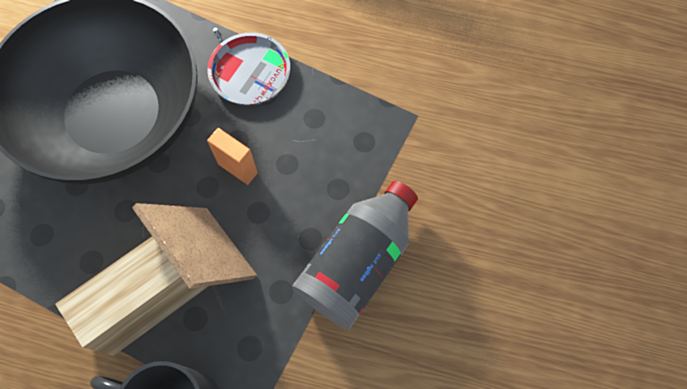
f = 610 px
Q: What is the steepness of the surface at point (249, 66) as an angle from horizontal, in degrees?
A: 0°
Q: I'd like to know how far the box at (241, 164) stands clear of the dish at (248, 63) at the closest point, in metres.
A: 0.051m
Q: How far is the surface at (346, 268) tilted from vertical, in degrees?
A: 86°
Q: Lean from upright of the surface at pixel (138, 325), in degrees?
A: 0°
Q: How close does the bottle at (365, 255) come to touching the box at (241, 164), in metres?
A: 0.105m
